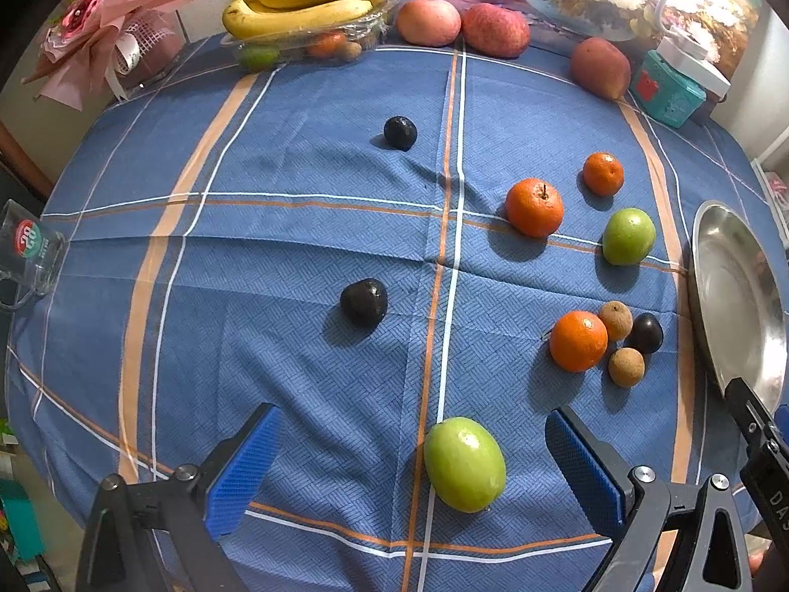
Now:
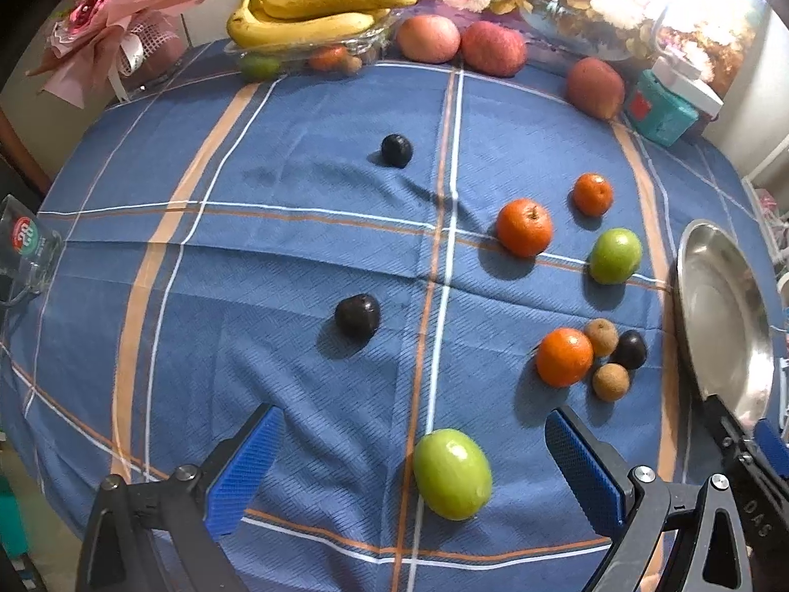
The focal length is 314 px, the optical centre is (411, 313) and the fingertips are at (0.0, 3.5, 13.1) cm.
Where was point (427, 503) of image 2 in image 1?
[438, 494]
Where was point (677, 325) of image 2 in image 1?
[692, 308]
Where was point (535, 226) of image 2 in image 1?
[546, 205]
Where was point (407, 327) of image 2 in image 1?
[415, 312]
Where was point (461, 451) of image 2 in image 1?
[474, 440]
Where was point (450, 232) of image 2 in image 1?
[458, 214]
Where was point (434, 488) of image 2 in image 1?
[446, 479]
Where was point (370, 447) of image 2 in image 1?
[379, 437]
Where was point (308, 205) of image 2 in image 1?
[311, 191]
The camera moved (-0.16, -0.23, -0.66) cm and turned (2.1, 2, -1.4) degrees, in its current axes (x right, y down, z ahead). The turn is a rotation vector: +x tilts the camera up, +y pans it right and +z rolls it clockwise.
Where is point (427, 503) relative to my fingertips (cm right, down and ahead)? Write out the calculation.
In image 1: (438, 494)
Lens distortion: too large to triangulate
Estimated depth ≈ 14.5 cm
Right of the camera ≈ 0.8 cm
Down from the camera ≈ 10.1 cm
Offset = (right, down, depth) - fingertips = (0.8, 10.1, 14.5) - (0.0, 3.5, 13.1) = (0.8, 6.6, 1.4) cm
Between the fingers? no
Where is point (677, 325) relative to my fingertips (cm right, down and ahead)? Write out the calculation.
In image 1: (692, 308)
Lens distortion: too large to triangulate
Estimated depth ≈ 19.6 cm
Right of the camera ≈ 22.7 cm
Down from the camera ≈ 1.0 cm
Offset = (right, down, depth) - fingertips = (22.7, 1.0, 19.6) - (0.0, 3.5, 13.1) = (22.7, -2.5, 6.5) cm
Between the fingers? no
